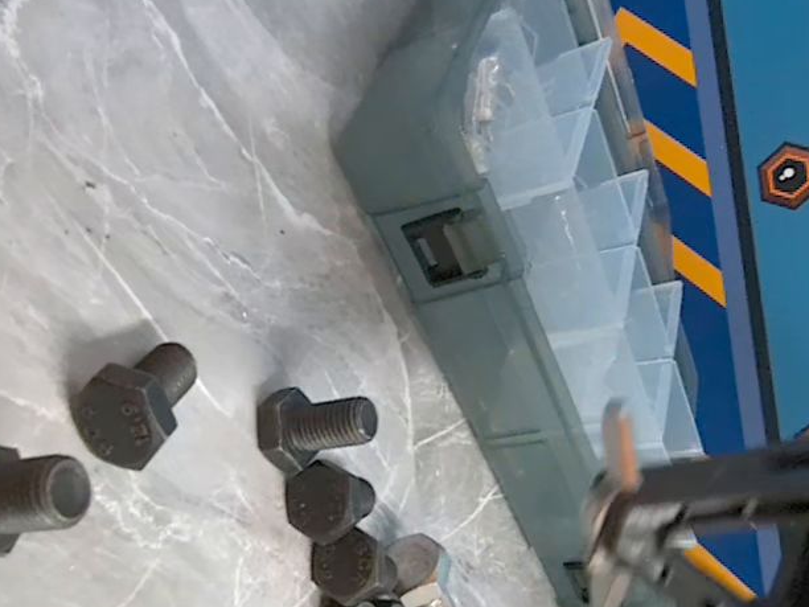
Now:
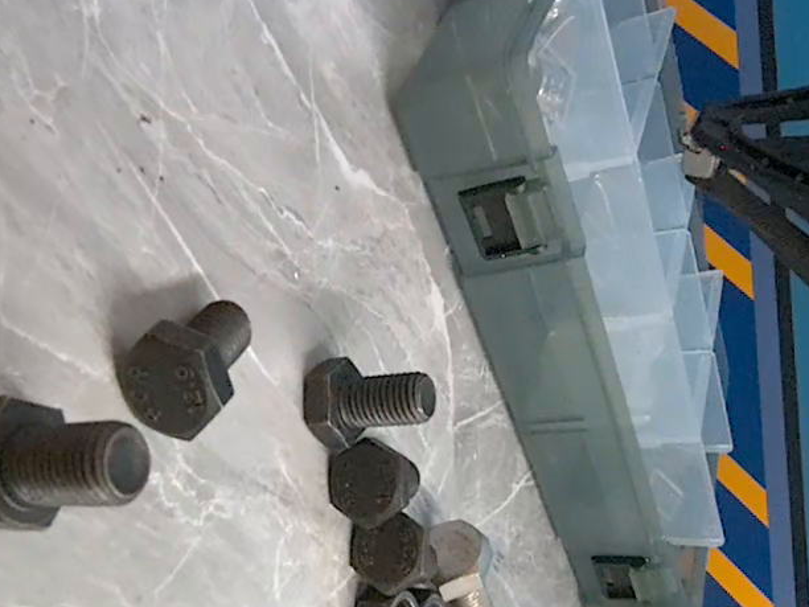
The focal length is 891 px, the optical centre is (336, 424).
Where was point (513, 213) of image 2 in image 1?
[452, 242]
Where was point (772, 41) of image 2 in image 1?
[726, 56]
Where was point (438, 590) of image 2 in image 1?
[399, 600]
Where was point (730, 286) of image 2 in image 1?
[694, 293]
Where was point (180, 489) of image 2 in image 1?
[137, 516]
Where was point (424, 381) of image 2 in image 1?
[365, 405]
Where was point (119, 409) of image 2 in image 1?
[74, 445]
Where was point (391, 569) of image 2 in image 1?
[348, 581]
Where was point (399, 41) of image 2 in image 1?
[339, 91]
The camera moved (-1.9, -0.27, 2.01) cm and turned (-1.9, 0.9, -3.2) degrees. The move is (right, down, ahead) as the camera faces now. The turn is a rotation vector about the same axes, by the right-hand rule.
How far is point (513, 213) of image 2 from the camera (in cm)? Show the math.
Match in image 1: (452, 242)
Lens distortion: small, but non-square pixels can throw off triangulation
Estimated depth: about 30.7 cm
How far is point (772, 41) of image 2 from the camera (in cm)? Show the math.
Match in image 1: (726, 56)
Lens distortion: small, but non-square pixels can throw off triangulation
Estimated depth: about 67.4 cm
